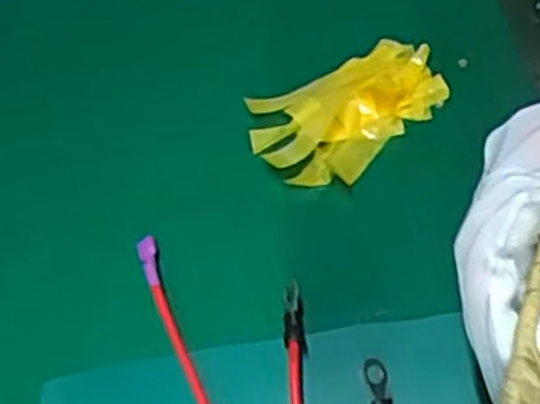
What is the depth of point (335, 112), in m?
0.397
